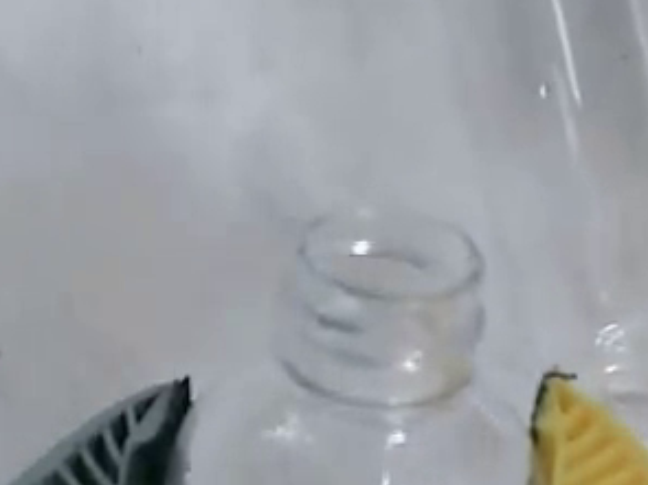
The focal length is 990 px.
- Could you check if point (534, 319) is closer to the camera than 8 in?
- yes
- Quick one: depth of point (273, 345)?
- 6.2 in
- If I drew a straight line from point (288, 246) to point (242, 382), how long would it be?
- 0.9 in
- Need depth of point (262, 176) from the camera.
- 6.3 in
